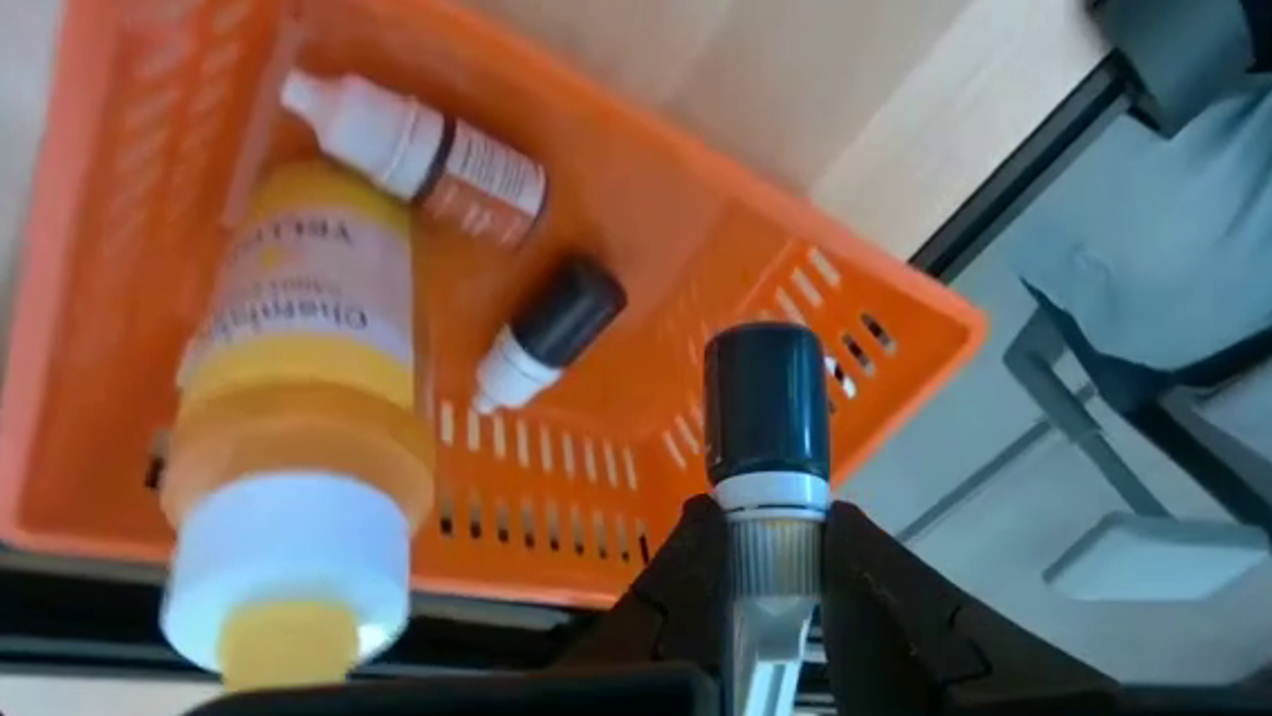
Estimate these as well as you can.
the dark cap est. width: 0.7 inches
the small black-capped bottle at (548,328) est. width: 0.7 inches
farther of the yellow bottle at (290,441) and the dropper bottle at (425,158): the dropper bottle
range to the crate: 7.3 inches
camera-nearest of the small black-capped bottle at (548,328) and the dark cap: the dark cap
